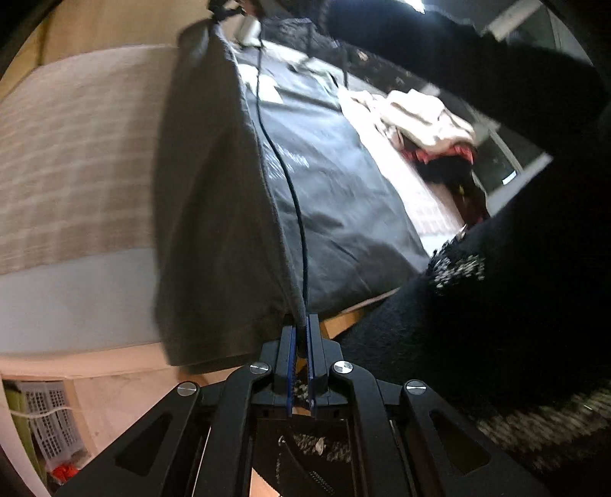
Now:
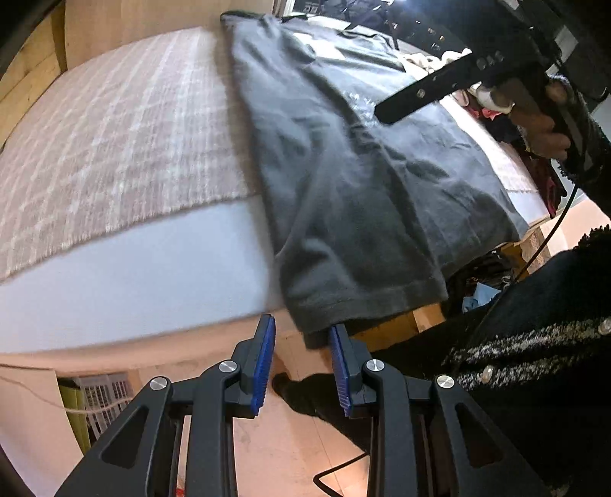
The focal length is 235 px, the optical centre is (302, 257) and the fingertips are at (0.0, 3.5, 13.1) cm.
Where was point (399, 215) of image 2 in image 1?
[269, 267]
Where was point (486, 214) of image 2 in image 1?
[381, 262]
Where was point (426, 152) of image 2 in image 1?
[326, 203]
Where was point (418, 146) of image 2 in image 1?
[319, 197]
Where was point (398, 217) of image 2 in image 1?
[267, 269]
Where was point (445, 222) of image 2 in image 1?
[327, 272]
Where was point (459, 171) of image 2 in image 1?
[359, 221]
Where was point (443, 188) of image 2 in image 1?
[332, 239]
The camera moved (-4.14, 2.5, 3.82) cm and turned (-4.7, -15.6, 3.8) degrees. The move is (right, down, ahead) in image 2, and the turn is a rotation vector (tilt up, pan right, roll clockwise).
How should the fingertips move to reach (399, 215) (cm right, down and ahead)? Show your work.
Match in image 1: (269, 267)
Lens distortion: too large to triangulate
Depth by eye ≈ 16.7 cm
Right of the camera ≈ 7.5 cm
Down from the camera ≈ -3.2 cm
From the fingertips = (right, down, depth) − fingertips = (7.5, -3.2, 16.7) − (0.0, 3.5, 13.1) = (7.5, -6.7, 3.6) cm
Between the fingers? no
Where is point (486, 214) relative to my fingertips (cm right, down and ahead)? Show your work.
Match in image 1: (381, 262)
Lens distortion: too large to triangulate
Depth by eye ≈ 19.9 cm
Right of the camera ≈ 20.6 cm
Down from the camera ≈ -4.8 cm
From the fingertips = (right, down, depth) − fingertips = (20.6, -4.8, 19.9) − (0.0, 3.5, 13.1) = (20.6, -8.3, 6.8) cm
Between the fingers? no
